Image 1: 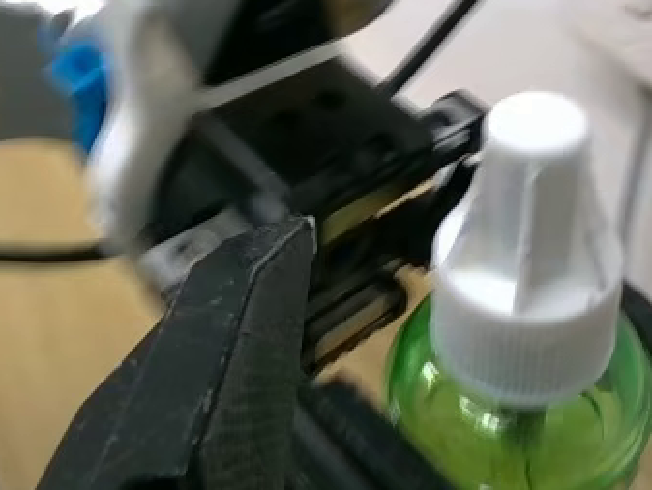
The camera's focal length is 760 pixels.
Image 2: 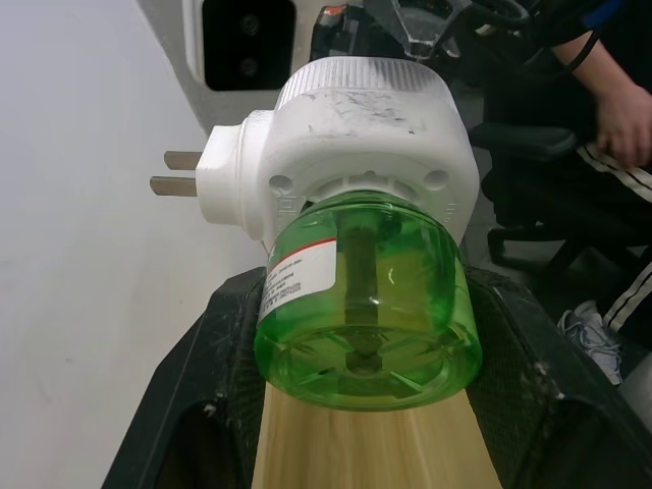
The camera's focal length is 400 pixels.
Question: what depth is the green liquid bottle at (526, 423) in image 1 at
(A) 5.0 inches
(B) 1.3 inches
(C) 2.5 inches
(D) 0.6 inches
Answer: (A) 5.0 inches

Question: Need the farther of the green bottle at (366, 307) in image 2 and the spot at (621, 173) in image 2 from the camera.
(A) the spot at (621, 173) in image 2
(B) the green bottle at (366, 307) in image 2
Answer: (A) the spot at (621, 173) in image 2

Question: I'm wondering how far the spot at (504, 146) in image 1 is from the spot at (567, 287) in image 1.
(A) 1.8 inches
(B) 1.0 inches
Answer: (B) 1.0 inches

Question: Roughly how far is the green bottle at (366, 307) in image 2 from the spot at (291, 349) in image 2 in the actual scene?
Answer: 0.6 inches.

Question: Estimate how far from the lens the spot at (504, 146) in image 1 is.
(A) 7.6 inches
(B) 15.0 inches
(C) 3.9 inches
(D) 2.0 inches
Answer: (C) 3.9 inches

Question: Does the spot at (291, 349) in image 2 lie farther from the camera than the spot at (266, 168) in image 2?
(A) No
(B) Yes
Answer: (A) No

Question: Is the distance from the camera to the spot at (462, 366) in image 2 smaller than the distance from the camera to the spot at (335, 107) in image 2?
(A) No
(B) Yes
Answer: (B) Yes

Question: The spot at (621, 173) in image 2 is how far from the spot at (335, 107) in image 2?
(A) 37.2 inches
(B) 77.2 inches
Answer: (A) 37.2 inches

